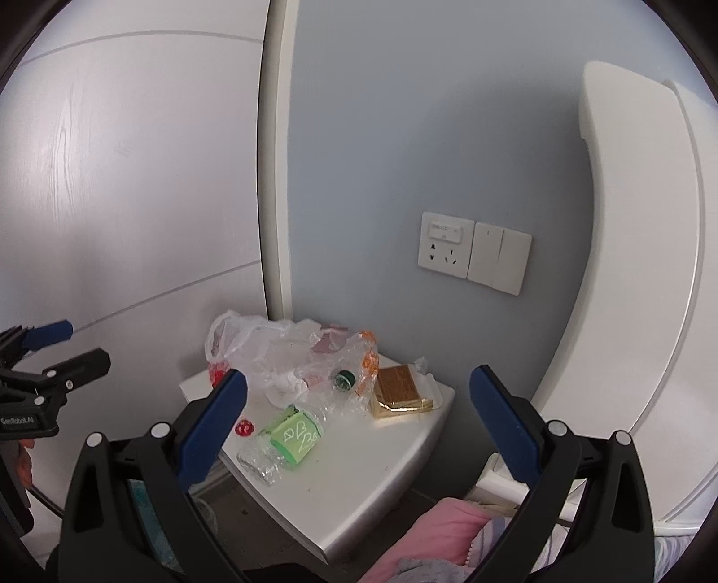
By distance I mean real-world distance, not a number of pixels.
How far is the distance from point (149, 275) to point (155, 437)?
1.955ft

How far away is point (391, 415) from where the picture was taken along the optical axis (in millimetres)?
374

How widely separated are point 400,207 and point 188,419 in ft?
1.34

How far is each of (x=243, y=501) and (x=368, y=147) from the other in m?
0.97

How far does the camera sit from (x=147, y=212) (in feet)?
1.39

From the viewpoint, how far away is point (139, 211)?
1.329 feet

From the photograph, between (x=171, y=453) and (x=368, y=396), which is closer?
(x=171, y=453)

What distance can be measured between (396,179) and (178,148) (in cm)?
45.5

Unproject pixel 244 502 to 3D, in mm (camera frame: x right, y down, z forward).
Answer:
(-346, 615, 628)

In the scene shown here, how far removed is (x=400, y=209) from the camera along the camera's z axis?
0.41 m

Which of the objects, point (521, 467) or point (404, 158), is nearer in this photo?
point (521, 467)

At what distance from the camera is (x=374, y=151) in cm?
40.0

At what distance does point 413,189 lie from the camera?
390mm

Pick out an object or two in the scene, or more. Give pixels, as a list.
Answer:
- green cap [344, 379]

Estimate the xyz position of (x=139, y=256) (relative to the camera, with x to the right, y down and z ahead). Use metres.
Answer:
(-0.457, -0.095, 0.443)

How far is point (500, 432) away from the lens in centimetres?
7.2

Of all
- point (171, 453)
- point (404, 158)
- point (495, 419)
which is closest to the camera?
point (171, 453)

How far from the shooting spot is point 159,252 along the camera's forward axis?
0.49m
